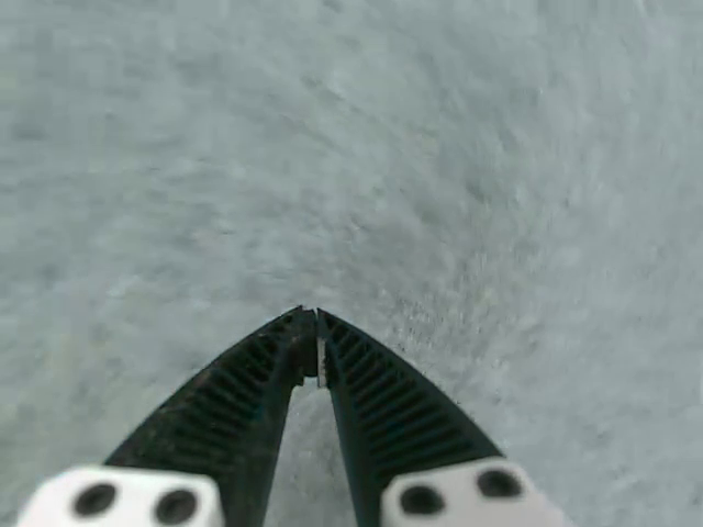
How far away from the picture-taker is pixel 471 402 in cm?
21.1

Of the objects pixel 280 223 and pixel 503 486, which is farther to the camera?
pixel 280 223

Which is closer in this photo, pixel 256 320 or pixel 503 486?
pixel 503 486

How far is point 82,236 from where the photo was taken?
0.17 meters

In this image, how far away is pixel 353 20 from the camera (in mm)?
199

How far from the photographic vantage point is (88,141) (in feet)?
0.56

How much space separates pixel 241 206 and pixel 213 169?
1.7 centimetres

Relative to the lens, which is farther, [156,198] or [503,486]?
[156,198]

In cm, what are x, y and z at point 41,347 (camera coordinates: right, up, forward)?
(-10.0, -3.0, 16.5)

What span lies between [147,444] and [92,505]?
1.4 centimetres

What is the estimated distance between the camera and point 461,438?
3.51 inches

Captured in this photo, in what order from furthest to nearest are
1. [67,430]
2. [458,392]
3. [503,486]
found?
1. [458,392]
2. [67,430]
3. [503,486]

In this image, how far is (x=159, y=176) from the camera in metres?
0.18

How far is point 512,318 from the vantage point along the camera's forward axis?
217mm

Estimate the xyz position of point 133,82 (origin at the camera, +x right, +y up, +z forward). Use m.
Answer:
(-0.074, 0.061, 0.176)

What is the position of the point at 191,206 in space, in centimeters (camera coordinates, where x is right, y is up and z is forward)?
(-5.5, 1.8, 18.0)

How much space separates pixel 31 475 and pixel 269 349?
0.11 meters

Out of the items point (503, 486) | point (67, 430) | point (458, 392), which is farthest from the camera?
point (458, 392)

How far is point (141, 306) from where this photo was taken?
17.4 cm

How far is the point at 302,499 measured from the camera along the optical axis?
18.9cm

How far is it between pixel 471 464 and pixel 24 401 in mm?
151

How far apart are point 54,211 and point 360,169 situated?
110mm

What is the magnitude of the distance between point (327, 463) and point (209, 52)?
160 millimetres
